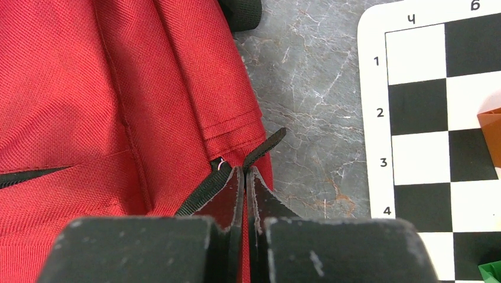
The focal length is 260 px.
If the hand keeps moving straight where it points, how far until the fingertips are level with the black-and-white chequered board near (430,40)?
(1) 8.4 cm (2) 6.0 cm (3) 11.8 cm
(1) 8.4 cm
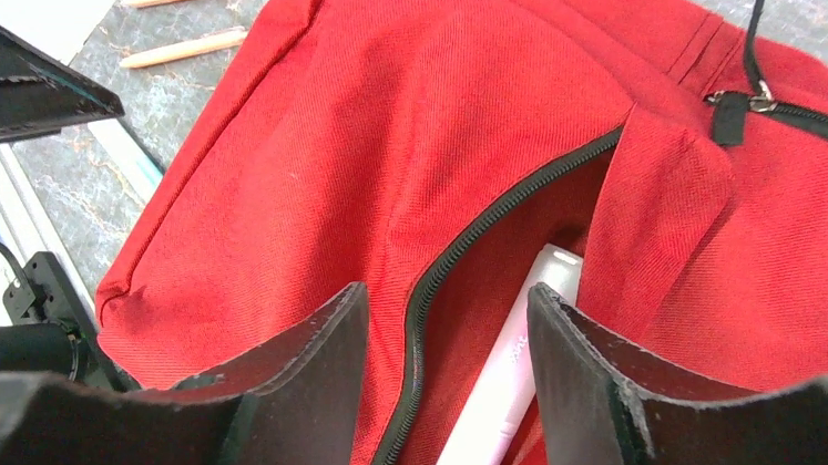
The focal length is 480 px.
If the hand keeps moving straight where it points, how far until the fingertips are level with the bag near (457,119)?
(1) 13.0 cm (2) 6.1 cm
(2) 6.1 cm
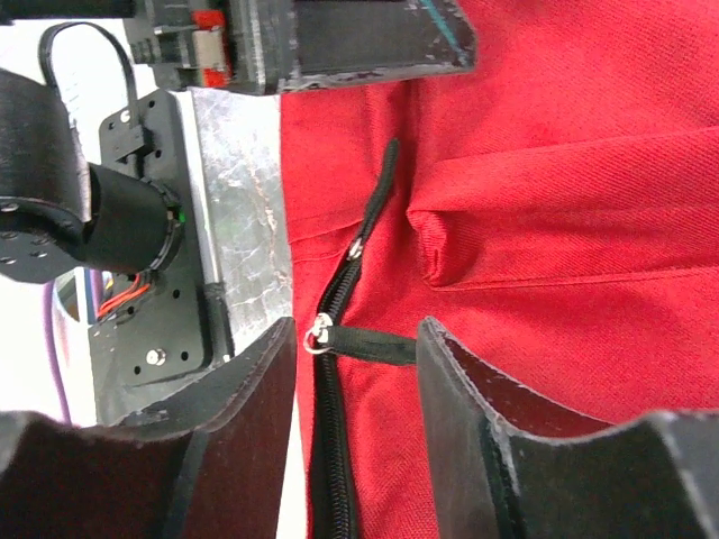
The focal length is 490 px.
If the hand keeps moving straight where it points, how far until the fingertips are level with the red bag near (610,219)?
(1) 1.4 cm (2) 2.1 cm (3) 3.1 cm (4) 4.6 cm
(3) 3.1 cm
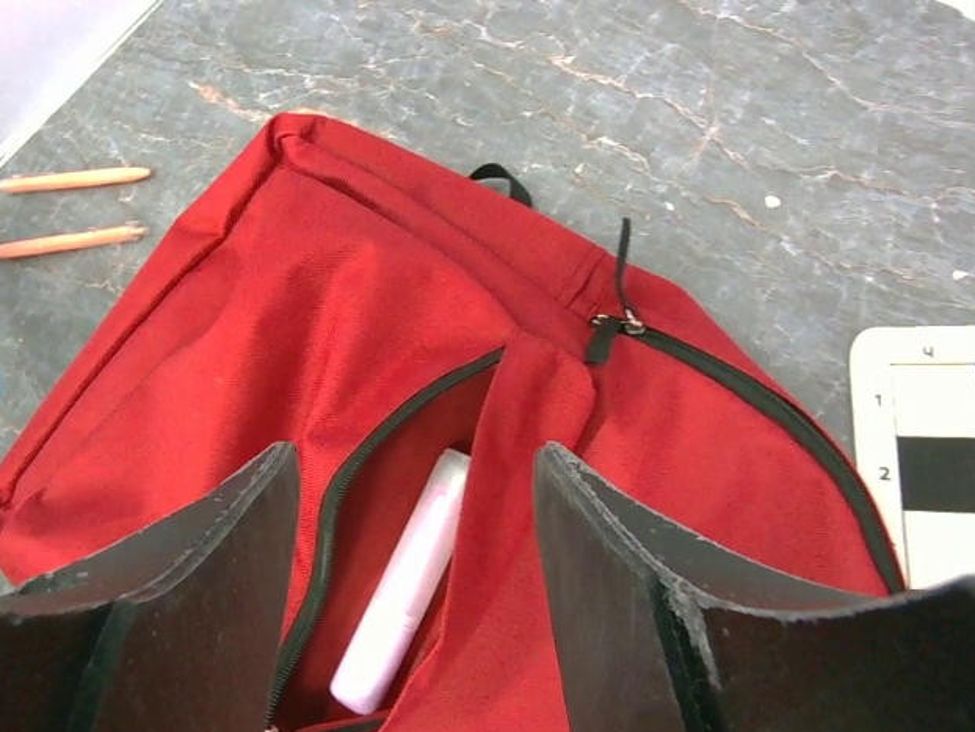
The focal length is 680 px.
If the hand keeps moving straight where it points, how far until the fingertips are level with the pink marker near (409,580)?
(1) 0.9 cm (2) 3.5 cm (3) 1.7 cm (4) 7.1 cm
(2) 3.5 cm
